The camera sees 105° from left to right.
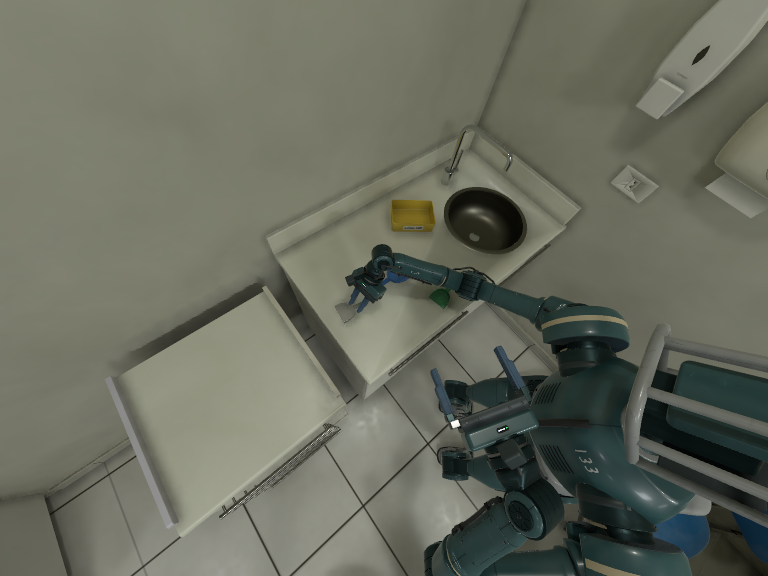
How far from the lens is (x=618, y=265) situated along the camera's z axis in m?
1.197

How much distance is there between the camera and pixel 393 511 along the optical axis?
1.493m

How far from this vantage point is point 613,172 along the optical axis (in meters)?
1.036

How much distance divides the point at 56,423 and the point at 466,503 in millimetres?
1783

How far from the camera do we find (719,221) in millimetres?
887

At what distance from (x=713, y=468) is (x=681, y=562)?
0.786 ft

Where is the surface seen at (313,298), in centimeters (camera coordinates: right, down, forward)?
(-24.7, 3.7, 103.3)

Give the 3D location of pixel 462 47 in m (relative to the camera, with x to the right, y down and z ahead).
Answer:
(0.251, -0.769, 0.944)

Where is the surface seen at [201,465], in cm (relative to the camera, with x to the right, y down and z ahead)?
(-52.5, 51.0, 84.9)

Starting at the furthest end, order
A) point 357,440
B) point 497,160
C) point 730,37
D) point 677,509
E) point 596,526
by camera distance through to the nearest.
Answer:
point 357,440 > point 497,160 > point 730,37 > point 596,526 > point 677,509

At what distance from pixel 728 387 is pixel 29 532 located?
88.48 inches

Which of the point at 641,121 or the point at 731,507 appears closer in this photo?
the point at 731,507

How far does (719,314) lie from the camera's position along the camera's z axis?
1.014m

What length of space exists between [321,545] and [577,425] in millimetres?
1454

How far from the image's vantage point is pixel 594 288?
4.394 ft

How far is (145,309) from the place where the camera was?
0.920 meters

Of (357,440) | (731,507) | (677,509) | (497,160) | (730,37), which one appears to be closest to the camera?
(731,507)

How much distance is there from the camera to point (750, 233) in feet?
2.783

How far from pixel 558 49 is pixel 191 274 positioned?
1396 millimetres

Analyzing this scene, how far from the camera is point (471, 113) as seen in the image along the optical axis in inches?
49.61

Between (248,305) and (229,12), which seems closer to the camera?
(229,12)

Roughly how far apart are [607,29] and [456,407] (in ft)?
4.720

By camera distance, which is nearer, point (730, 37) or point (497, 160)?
point (730, 37)
